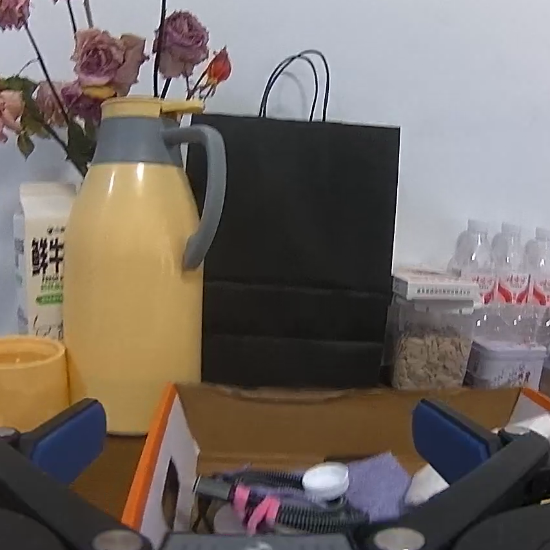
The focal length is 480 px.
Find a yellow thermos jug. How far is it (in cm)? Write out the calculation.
Position in the image: (140, 241)
Opposite edges: (65, 255), (202, 273)
Size in pixels = sqrt((202 - 65)**2 + (273 - 255)**2) = 138 px
Real size ~ 12.8 cm
Depth = focal length * real size / size in pixels = 480 * 12.8 / 138 = 44.5 cm
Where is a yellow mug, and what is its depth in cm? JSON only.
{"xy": [14, 387], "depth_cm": 37.1}
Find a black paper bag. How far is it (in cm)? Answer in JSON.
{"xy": [297, 264], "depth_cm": 56.4}
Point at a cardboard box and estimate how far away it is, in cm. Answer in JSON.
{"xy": [204, 427], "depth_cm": 38.7}
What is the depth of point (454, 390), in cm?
39.5
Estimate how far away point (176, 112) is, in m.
0.42
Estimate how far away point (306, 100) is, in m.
0.64
